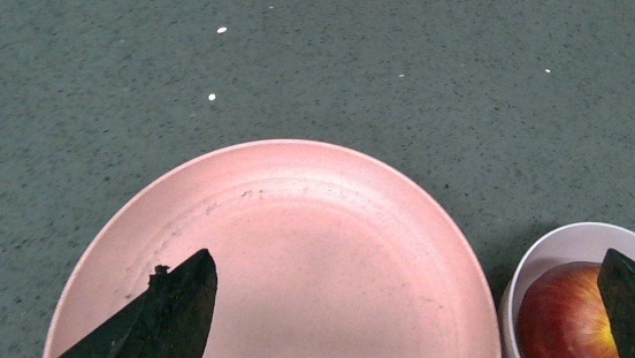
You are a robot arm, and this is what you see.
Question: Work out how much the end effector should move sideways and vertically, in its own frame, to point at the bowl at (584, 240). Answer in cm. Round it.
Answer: Aligning the claw with the bowl at (584, 240) in the tool frame takes 12 centimeters to the right and 9 centimeters down.

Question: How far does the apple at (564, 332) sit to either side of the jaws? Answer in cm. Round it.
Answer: The left-right offset of the apple at (564, 332) with respect to the end effector is 9 centimeters to the right.

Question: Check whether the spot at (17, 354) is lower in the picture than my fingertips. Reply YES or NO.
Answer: YES.

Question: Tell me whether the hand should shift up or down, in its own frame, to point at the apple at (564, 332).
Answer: In gripper coordinates, pointing straight at the apple at (564, 332) requires the gripper to move down.

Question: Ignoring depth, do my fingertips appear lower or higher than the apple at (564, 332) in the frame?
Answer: The fingertips are higher in the frame.

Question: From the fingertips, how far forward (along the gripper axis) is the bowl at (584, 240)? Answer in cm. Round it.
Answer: Measured along the approach axis, the fingertips are short of the bowl at (584, 240) by 13 centimeters.

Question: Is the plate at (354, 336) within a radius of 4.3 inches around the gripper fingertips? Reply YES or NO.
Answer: NO

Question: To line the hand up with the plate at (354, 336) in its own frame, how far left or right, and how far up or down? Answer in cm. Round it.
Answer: To center the plate at (354, 336) on the tool axis, the gripper moves 1 centimeter to the left and 13 centimeters down.

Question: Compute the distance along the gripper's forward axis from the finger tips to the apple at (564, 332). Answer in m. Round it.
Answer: The approach depth from the fingertips to the apple at (564, 332) is about 0.07 meters.

